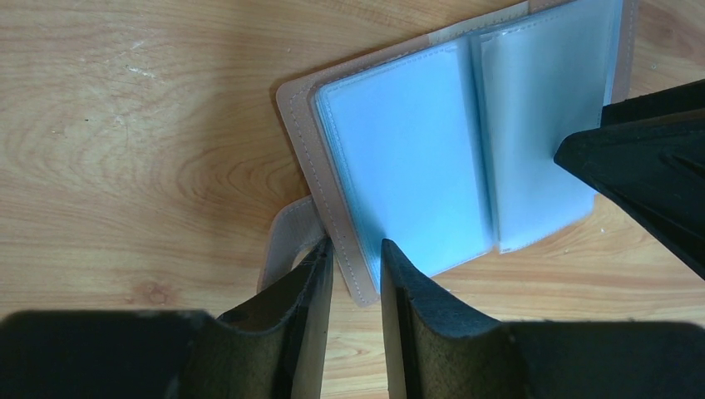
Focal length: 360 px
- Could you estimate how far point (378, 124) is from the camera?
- 13.2 cm.
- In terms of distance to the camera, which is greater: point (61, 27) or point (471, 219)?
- Probably point (471, 219).
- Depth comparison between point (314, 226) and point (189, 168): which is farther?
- Point (314, 226) is more distant.
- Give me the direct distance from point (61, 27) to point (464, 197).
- Roughly 14.6 cm in a straight line.
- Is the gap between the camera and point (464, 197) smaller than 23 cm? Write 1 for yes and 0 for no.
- 1
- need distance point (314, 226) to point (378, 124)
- approx 4.7 cm
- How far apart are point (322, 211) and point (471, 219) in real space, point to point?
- About 6.8 cm.
